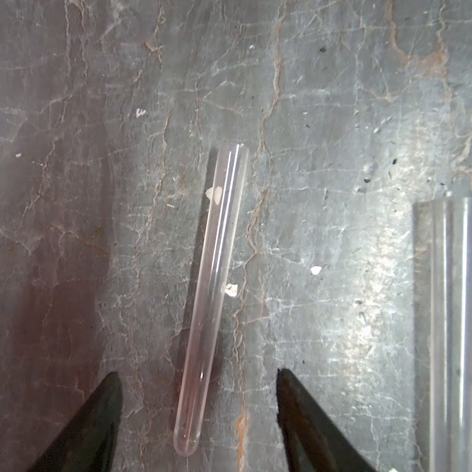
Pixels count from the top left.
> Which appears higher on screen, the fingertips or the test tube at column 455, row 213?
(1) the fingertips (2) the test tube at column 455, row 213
2
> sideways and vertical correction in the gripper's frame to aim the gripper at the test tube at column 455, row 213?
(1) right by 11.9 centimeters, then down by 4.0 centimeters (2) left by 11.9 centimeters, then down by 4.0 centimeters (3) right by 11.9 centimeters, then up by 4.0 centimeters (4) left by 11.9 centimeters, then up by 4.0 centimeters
3
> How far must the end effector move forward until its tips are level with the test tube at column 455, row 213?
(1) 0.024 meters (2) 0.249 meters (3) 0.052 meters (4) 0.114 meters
3
